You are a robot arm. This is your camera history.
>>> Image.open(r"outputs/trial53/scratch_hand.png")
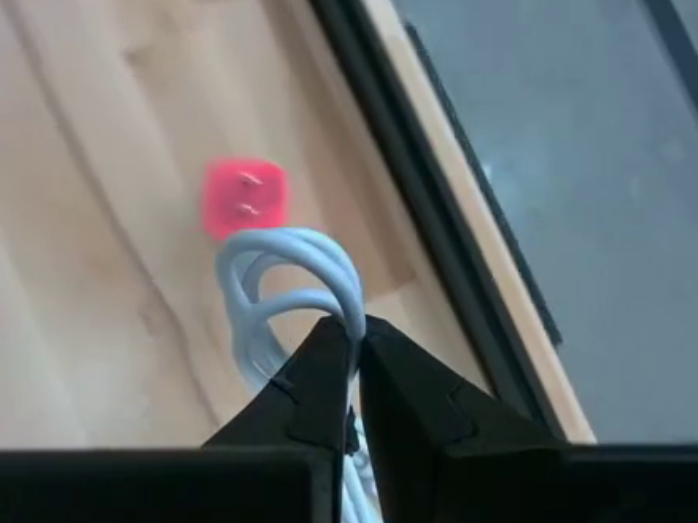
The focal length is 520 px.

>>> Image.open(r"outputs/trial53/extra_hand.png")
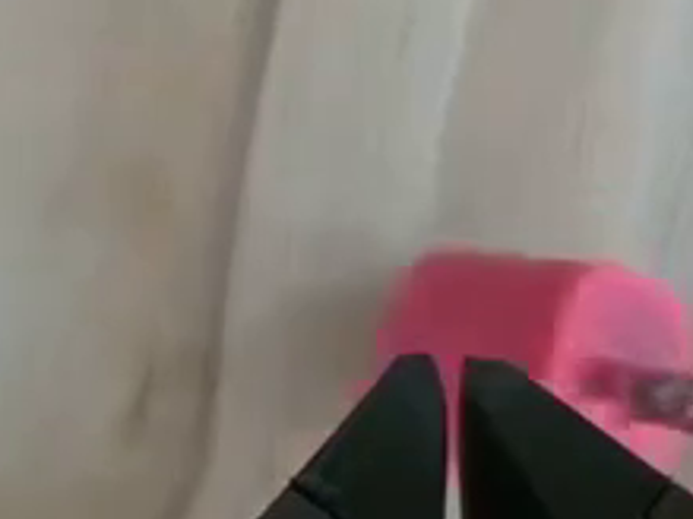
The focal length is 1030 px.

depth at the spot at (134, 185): 0.185 m
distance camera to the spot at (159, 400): 0.182 m
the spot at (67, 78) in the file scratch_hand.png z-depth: 0.239 m
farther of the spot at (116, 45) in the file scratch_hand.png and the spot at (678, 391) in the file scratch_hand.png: the spot at (678, 391) in the file scratch_hand.png
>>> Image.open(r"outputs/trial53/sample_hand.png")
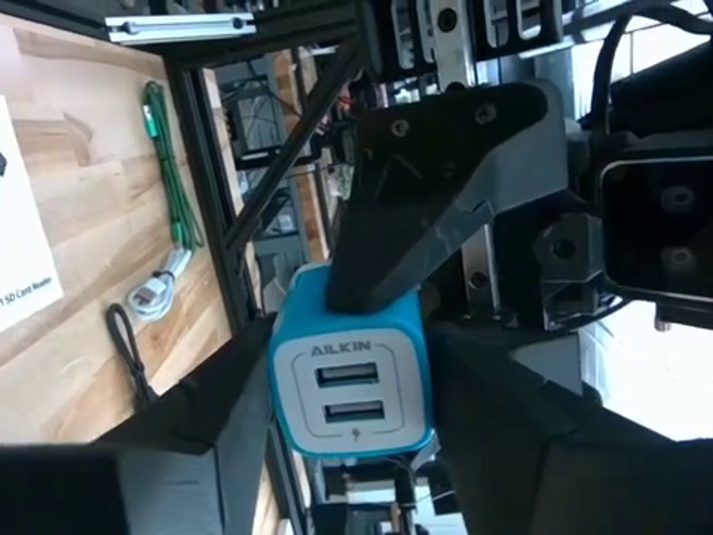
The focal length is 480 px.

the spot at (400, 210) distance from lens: 0.117 m
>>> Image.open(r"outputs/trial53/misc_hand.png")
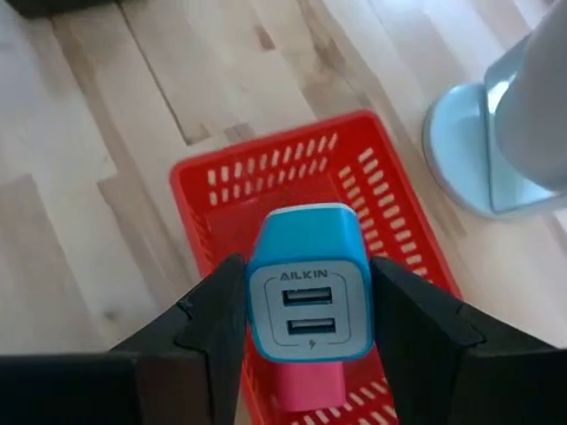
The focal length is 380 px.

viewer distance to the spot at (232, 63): 0.260 m
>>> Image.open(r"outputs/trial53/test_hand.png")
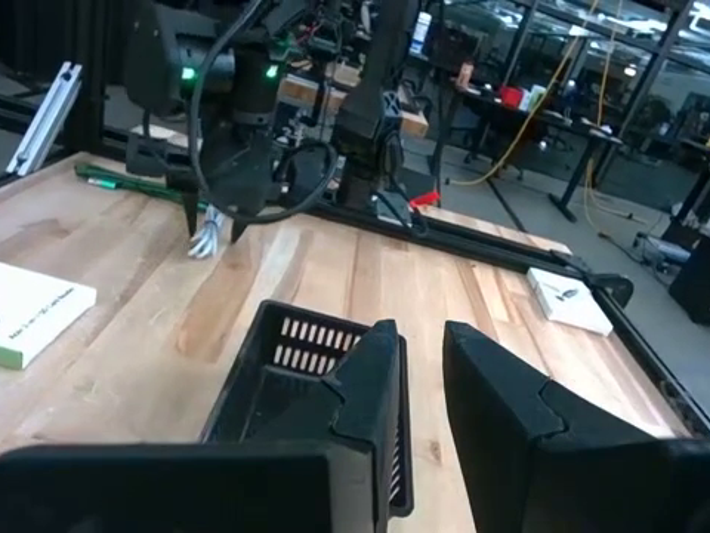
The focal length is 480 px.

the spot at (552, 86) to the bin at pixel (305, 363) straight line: 4.094 m
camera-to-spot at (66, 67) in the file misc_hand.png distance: 0.235 m
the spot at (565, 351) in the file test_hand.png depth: 0.524 m
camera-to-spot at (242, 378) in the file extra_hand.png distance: 0.185 m
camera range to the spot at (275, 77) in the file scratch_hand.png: 0.261 m
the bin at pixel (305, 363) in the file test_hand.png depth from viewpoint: 0.374 m
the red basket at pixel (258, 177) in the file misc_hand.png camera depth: 0.216 m
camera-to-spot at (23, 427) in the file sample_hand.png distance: 0.243 m
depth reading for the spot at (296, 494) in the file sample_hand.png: 0.726 m
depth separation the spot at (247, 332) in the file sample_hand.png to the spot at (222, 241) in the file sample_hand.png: 0.465 m
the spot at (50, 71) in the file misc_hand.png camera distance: 0.233 m
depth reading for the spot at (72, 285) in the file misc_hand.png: 0.207 m
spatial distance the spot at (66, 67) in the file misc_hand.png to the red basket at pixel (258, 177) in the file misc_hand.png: 0.142 m
